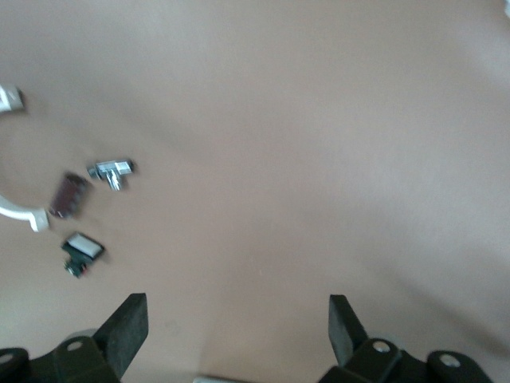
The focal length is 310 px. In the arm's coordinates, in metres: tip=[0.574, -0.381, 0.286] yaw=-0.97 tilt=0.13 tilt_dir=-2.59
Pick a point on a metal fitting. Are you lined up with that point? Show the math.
Metal fitting: at (112, 171)
Where the gripper would land: (251, 194)
Gap right in the image: about -0.189 m
Gap up in the image: about 0.040 m
Image right, in the arm's axes = (cos(yaw), sin(yaw)) = (cos(-0.97), sin(-0.97)) = (0.565, -0.825)
Image up, in the arm's axes = (-sin(yaw), cos(yaw)) = (0.825, 0.565)
Move = gap right * image right + gap up * image up = -0.189 * (0.565, -0.825) + 0.040 * (0.825, 0.565) = (-0.074, 0.179) m
Goal = tip + move = (0.574, -0.381) + (-0.074, 0.179) = (0.500, -0.202) m
Length of the move = sqrt((-0.074)^2 + 0.179^2) = 0.194 m
Lined up (within 0.02 m)? 0.194 >= 0.02, so no
